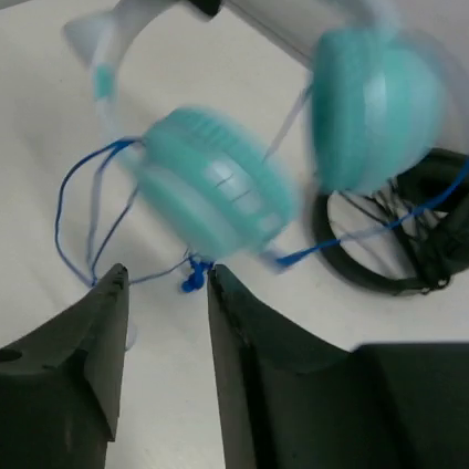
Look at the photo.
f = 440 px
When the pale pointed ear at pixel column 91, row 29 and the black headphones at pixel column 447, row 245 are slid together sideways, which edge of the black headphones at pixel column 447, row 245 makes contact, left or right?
left
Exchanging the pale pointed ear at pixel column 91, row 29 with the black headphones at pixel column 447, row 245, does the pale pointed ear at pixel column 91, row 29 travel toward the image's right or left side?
right
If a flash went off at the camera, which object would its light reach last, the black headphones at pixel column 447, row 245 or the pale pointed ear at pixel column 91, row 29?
the black headphones
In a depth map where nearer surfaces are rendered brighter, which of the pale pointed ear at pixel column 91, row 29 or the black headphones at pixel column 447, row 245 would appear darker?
the black headphones
